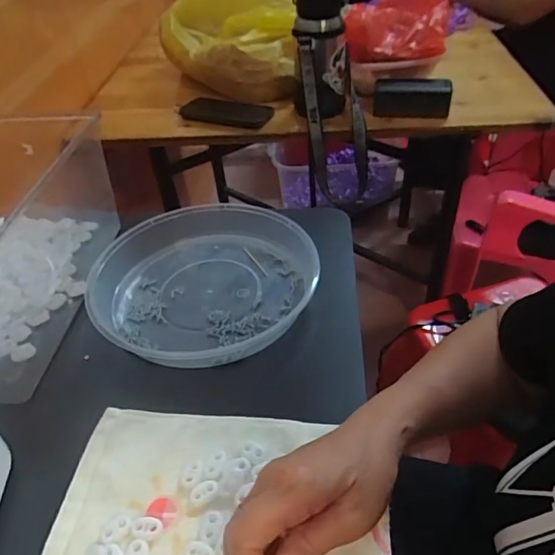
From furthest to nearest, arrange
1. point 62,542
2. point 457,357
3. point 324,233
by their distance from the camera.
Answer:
point 324,233 > point 457,357 > point 62,542

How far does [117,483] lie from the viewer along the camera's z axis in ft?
1.222

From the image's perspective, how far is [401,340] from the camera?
2.770 feet

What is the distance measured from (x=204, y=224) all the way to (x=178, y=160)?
0.605m

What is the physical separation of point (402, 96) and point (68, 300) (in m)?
0.632

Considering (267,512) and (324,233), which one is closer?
(267,512)

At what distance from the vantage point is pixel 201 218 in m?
0.597

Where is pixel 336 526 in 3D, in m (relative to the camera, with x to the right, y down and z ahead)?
(0.034, 0.140, 0.268)

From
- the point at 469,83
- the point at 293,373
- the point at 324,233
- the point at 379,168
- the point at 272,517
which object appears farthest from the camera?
the point at 379,168

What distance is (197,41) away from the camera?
38.67 inches

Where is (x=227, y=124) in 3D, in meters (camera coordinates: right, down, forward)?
(-0.089, -0.275, 0.886)

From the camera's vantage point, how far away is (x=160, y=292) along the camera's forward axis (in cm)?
53.6

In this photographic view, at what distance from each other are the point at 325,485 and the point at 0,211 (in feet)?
2.120

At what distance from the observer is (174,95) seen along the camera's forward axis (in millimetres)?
1024

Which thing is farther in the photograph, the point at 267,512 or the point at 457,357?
the point at 457,357

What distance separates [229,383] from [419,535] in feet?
0.830

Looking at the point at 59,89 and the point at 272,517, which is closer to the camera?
the point at 272,517

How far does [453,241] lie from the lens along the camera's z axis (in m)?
1.298

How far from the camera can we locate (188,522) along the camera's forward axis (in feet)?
1.144

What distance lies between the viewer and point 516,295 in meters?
0.879

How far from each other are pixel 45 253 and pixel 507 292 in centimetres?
77.1

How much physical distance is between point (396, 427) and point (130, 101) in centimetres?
91.6

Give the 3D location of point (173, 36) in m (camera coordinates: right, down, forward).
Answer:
(-0.200, -0.467, 0.964)
